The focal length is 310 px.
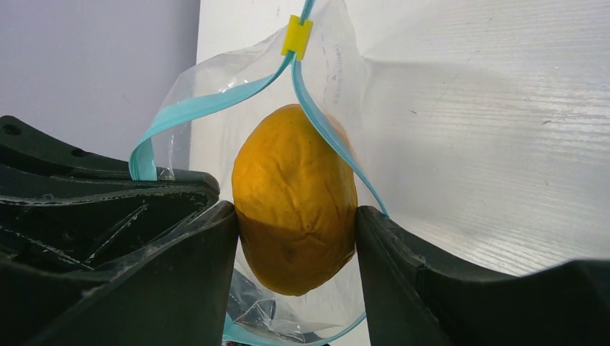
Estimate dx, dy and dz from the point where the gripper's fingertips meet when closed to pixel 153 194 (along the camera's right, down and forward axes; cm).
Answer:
(-7.7, -0.6, 1.6)

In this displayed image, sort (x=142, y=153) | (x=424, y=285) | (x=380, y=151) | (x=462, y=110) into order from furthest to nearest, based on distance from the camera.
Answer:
(x=380, y=151)
(x=462, y=110)
(x=142, y=153)
(x=424, y=285)

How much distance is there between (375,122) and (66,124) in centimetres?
55.2

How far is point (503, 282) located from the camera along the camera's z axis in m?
0.04

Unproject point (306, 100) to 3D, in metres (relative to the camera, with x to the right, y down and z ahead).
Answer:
(0.001, -0.030, 0.132)

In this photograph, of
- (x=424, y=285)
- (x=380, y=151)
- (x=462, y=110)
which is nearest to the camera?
(x=424, y=285)

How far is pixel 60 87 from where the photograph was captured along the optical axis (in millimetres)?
539

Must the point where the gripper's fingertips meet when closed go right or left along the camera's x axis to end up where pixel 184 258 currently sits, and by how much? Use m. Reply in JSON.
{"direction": "left", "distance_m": 0.029}

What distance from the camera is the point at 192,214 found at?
178mm

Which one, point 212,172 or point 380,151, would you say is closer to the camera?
point 380,151

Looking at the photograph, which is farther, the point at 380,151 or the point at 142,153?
the point at 380,151

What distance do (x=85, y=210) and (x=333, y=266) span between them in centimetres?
13.1

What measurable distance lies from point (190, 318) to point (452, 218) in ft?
0.85

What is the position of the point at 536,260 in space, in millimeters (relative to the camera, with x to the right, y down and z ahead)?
(180, 68, 236)

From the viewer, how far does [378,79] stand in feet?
1.10

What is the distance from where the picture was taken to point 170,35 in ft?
2.09

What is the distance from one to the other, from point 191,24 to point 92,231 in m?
0.61

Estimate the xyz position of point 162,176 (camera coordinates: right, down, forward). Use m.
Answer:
(-0.079, 0.003, 0.175)

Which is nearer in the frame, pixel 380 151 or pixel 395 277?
pixel 395 277

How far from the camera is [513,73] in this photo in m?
0.24

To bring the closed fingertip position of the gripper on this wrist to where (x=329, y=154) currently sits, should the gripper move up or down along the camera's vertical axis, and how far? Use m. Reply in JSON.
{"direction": "up", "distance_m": 0.025}

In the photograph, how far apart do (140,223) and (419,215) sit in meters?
0.24

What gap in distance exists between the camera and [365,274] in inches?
5.08

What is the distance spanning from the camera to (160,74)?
641 millimetres

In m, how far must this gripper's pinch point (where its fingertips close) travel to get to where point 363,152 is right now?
0.21

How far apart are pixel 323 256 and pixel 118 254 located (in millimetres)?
129

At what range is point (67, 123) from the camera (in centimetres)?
55.6
